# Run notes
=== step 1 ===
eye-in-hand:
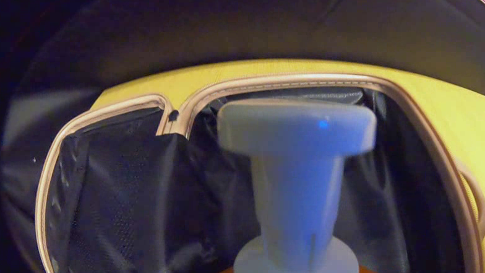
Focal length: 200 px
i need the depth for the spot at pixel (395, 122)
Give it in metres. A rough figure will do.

Roughly 0.16 m.

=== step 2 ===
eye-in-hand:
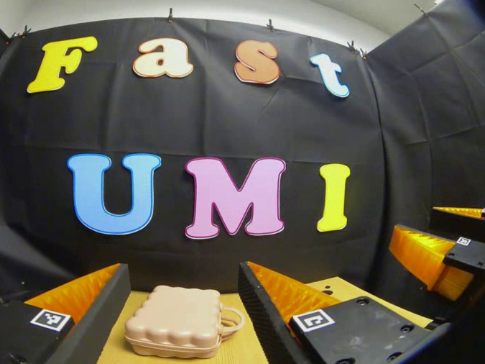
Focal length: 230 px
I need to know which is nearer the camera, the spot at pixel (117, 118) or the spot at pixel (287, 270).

The spot at pixel (117, 118).

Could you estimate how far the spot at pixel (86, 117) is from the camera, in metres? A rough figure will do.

Roughly 0.67 m.

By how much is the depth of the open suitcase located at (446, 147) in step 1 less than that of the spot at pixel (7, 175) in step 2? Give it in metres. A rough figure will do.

0.49 m.

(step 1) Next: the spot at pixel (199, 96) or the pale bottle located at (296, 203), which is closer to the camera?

The pale bottle located at (296, 203).

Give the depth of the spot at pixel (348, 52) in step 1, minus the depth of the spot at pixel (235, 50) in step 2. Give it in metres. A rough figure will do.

-0.57 m.

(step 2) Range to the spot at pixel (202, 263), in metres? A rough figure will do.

Roughly 0.83 m.

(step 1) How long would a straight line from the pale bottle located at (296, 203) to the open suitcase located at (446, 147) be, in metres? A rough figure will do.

Roughly 0.16 m.

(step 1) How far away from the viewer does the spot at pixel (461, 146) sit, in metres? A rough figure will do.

Roughly 0.18 m.

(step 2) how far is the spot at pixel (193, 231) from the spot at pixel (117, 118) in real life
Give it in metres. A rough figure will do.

Roughly 0.53 m.

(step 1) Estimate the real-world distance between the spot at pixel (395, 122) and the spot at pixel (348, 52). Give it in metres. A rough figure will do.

Roughly 0.21 m.

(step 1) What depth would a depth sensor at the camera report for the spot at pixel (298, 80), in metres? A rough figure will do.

Roughly 0.19 m.

